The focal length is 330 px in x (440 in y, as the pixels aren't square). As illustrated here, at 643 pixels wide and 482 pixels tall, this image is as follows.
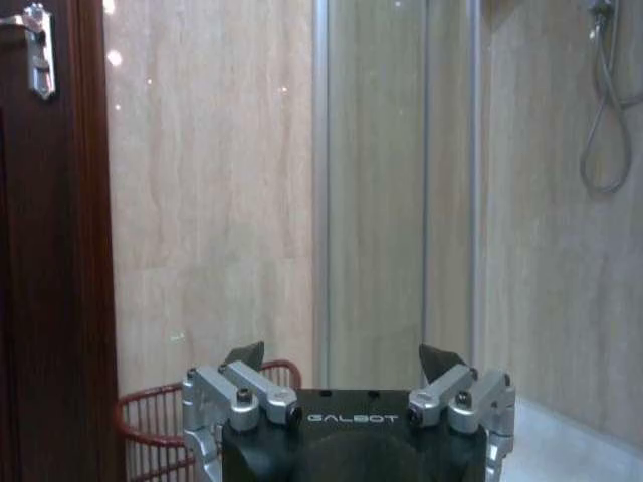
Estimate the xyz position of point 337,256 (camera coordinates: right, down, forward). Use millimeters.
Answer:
(34, 28, 880)

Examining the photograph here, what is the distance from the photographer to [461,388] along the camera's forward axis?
14.2 cm

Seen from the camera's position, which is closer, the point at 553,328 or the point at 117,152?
the point at 117,152

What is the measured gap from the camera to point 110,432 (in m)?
0.680

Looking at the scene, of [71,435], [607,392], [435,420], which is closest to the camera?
[435,420]

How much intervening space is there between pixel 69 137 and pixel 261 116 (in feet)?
1.360

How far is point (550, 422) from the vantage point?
115.4 cm

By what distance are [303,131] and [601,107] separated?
96.4 cm

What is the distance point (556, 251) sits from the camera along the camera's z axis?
1.148 metres

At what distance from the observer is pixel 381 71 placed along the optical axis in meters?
0.732

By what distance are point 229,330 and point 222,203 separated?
0.243m

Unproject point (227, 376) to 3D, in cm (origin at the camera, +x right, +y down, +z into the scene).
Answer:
(-4.5, 4.6, 15.1)

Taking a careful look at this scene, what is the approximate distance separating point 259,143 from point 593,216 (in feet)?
3.538

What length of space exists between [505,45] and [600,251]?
688 mm

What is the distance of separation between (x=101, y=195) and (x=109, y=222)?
0.043 meters

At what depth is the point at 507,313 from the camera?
1287 millimetres

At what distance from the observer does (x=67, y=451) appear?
0.750 metres

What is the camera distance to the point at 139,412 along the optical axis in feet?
2.326

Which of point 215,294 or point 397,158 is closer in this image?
point 397,158

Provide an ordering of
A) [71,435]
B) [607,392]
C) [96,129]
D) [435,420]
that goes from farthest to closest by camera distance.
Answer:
[607,392] → [71,435] → [96,129] → [435,420]

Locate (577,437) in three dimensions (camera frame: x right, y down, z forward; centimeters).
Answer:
(85.1, 49.2, 108.5)

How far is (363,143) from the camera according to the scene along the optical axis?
79.0cm

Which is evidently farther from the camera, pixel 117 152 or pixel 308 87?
pixel 308 87
